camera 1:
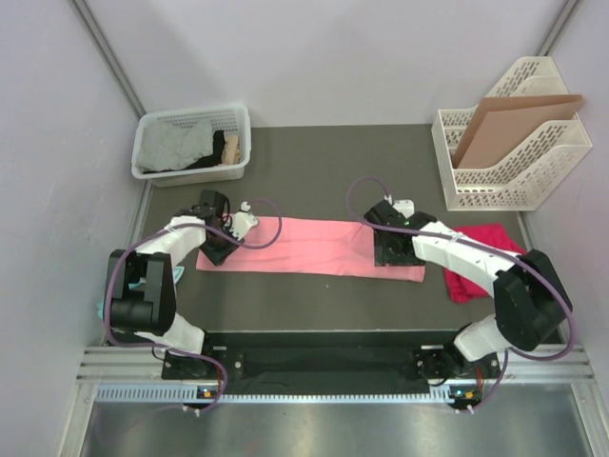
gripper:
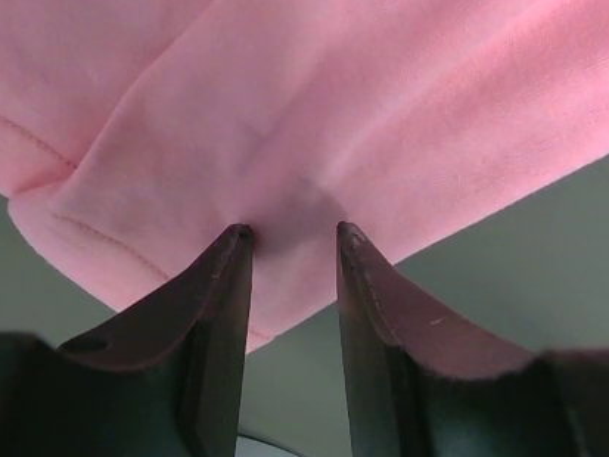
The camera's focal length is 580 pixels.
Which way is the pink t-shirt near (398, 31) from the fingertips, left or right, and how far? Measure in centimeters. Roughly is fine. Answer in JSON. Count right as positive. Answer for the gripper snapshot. {"right_cm": 2}
